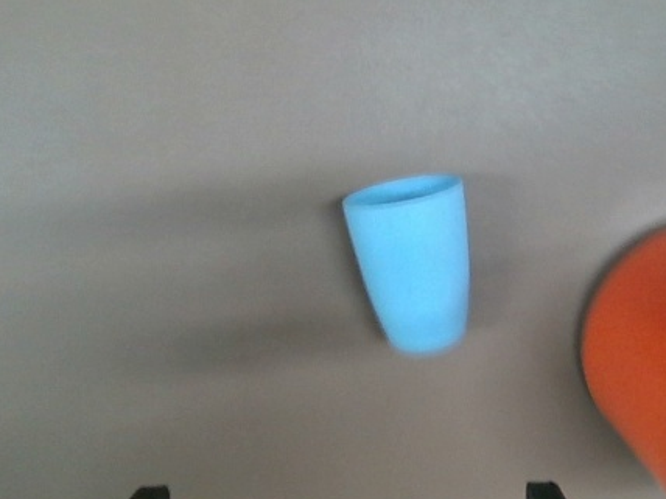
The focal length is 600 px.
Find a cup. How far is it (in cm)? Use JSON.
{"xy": [408, 229], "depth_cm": 36.4}
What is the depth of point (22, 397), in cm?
45.9
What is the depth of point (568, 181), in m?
0.417
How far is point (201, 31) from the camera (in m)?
0.394
